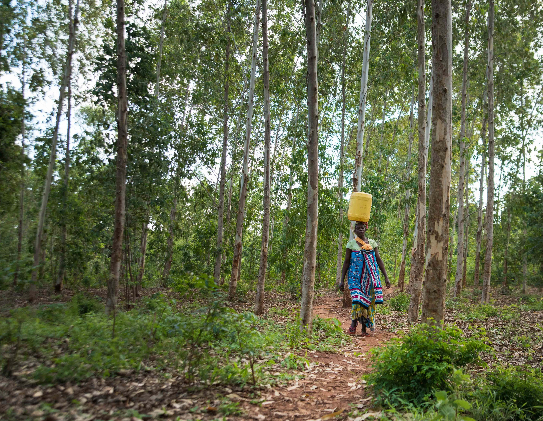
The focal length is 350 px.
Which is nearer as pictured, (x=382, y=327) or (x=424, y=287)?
(x=424, y=287)

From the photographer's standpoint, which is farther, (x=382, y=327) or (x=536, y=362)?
(x=382, y=327)

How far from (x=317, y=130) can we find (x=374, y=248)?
8.52 feet

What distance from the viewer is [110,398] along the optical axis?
2846 mm

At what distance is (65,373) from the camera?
9.71 ft

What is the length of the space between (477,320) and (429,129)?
552 centimetres

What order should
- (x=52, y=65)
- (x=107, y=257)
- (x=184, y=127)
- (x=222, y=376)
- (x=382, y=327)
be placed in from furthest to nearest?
(x=184, y=127) → (x=52, y=65) → (x=107, y=257) → (x=382, y=327) → (x=222, y=376)

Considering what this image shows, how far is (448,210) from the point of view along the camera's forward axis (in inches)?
167

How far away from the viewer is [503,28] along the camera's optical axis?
1400 centimetres

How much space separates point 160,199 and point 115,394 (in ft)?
25.6

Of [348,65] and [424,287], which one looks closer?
[424,287]

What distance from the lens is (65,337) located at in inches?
159

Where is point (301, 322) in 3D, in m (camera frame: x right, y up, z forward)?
(0.54, -1.99, 6.16)

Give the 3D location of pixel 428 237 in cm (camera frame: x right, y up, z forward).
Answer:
(196, -34, 433)

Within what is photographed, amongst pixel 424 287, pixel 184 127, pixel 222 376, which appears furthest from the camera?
pixel 184 127

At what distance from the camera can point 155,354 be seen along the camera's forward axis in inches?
154

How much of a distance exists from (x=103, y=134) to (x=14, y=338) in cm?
746

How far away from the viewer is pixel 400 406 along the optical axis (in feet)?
10.4

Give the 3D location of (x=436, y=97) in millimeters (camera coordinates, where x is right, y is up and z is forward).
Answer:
(2092, 1422, 4371)

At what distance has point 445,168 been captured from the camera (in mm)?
4254

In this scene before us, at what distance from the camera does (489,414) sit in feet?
9.39

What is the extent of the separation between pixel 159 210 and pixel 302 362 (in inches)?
308

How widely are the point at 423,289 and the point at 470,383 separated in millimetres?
1046
